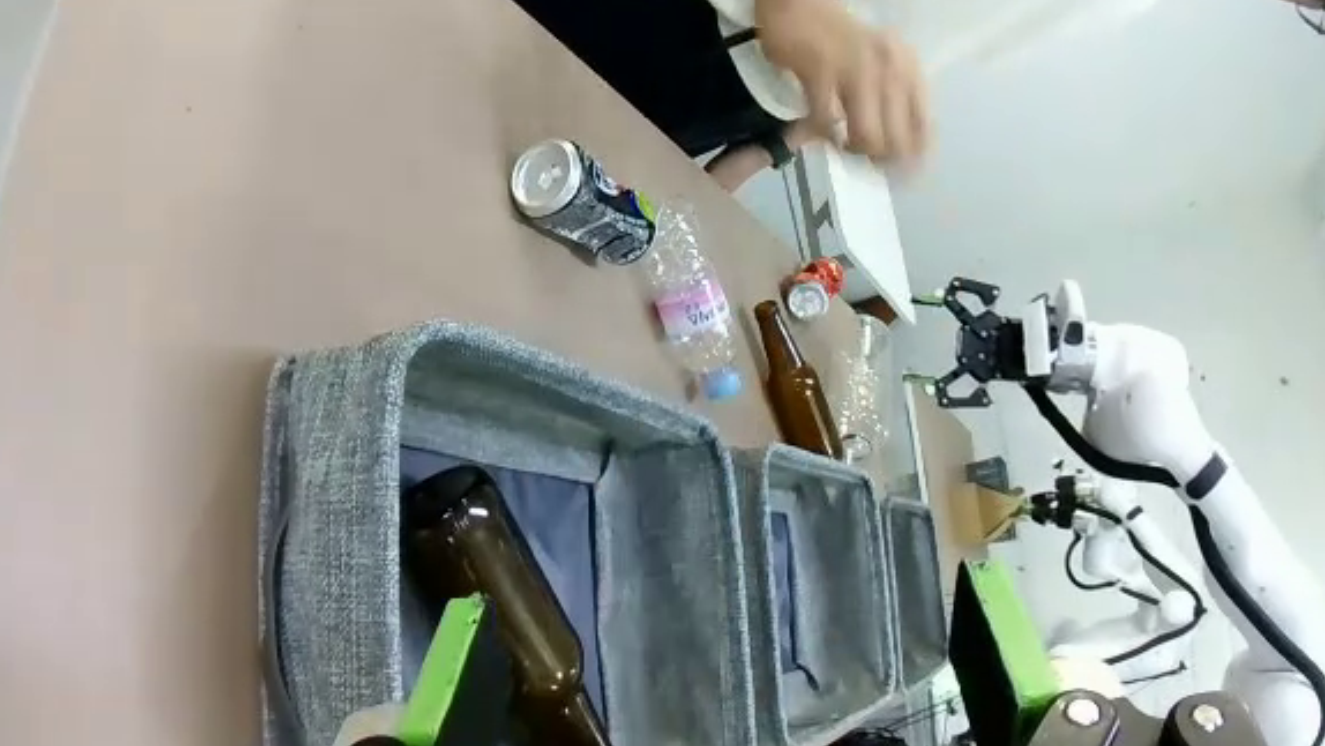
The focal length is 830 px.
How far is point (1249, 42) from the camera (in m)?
2.520
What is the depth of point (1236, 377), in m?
2.852
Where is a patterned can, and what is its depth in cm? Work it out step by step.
Location: (564, 190)
Endpoints: (557, 236), (605, 175)
Size in the image = √((605 - 557)² + (236 - 175)²) = 78 px
Real size ≈ 5.1 cm
Distance = focal length × real size / size in the image = 830 × 5.1 / 78 = 54.3 cm
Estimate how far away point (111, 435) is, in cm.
26.2
